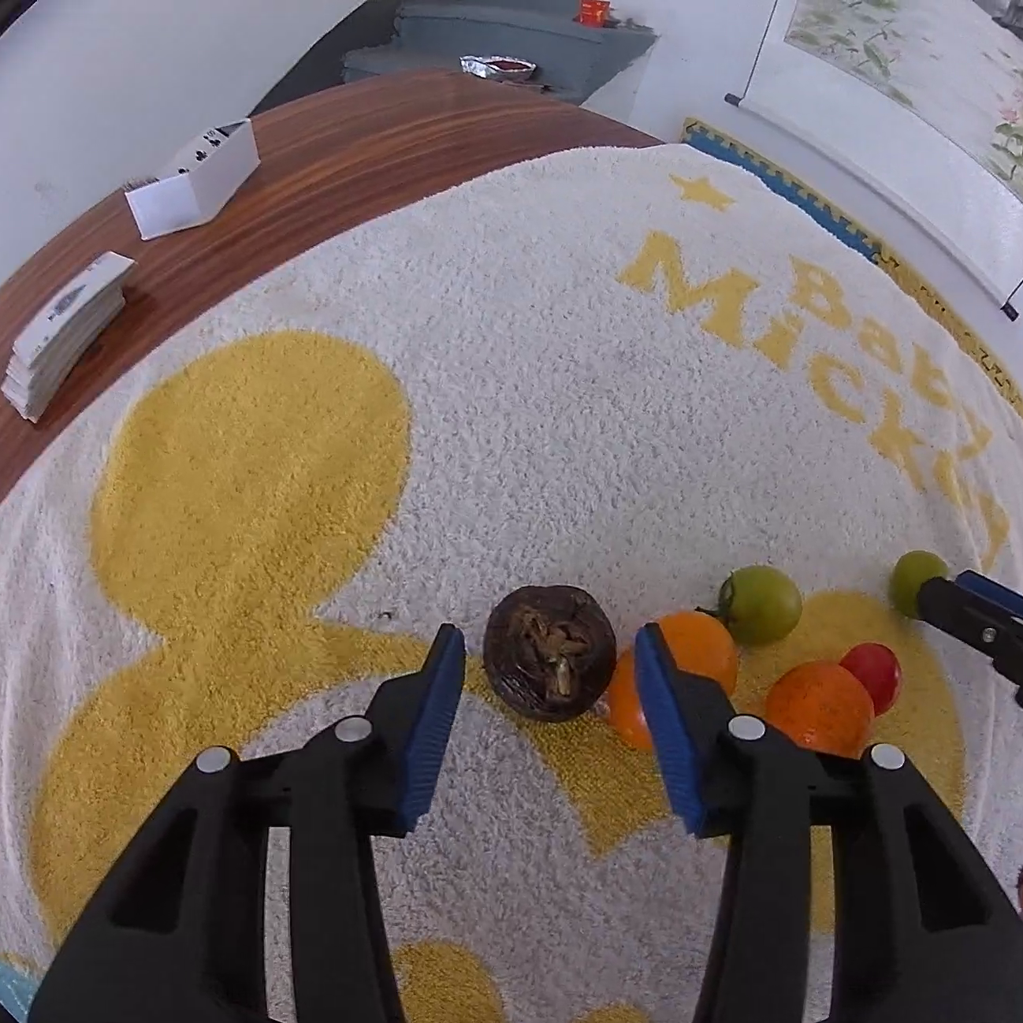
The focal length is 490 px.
**In this image, is the brown fruit narrower than 80 millimeters? Reply YES or NO.**
YES

**Is the oranges or is the towel the farther one from the camera?**
The towel

**How far into the scene is the brown fruit, counting from the camera?**
Approx. 127 millimeters

